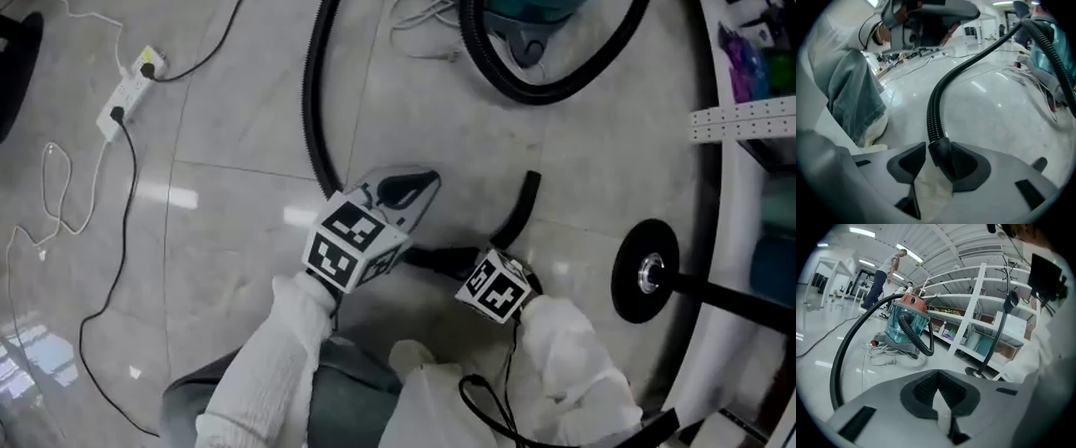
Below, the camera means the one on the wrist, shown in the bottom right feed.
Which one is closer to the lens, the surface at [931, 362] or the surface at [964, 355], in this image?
surface at [931, 362]
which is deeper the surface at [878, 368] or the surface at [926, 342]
surface at [926, 342]
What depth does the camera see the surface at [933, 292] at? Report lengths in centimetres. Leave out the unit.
218.4
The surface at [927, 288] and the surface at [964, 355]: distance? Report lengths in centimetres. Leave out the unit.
240.4
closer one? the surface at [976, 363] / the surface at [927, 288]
surface at [976, 363]
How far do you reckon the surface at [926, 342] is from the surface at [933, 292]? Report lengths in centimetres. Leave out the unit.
205.5
